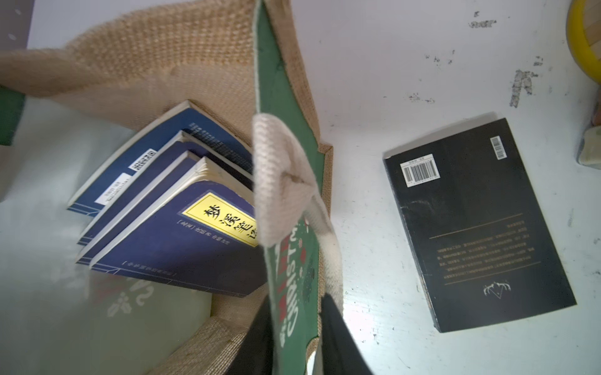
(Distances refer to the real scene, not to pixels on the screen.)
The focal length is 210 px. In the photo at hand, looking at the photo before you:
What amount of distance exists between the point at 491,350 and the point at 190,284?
366mm

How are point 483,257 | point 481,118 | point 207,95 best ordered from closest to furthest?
point 207,95 → point 483,257 → point 481,118

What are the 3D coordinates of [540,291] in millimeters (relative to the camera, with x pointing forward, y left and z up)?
(237, -272, -112)

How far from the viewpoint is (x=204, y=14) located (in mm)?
80

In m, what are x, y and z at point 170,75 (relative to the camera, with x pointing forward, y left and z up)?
(0.110, 0.067, 0.054)

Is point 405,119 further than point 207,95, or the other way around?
point 405,119

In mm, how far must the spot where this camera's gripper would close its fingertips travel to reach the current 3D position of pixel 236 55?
111

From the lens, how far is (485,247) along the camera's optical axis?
24.7cm

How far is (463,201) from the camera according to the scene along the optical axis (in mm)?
253

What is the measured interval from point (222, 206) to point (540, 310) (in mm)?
360

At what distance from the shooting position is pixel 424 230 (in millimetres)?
261

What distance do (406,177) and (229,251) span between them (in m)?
0.227

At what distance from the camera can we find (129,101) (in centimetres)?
13.5

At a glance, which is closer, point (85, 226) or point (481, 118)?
point (85, 226)

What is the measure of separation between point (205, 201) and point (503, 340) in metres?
0.372

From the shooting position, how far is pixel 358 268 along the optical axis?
0.932 feet

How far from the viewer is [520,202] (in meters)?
0.244

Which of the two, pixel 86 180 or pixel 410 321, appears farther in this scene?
pixel 410 321

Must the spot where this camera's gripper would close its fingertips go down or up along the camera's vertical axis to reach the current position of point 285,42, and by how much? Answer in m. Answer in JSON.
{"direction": "up", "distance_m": 0.107}

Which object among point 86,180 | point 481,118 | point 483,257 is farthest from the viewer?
point 481,118

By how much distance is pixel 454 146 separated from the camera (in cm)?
25.8

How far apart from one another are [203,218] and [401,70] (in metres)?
0.303

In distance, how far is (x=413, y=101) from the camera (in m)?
0.285

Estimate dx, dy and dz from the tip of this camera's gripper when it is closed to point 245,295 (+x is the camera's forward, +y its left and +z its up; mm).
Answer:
(203, 76, -95)

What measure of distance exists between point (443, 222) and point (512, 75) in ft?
0.650

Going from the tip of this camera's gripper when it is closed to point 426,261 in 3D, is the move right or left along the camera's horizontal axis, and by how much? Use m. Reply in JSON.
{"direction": "right", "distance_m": 0.157}

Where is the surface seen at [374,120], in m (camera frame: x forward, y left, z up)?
(0.291, -0.104, 0.084)
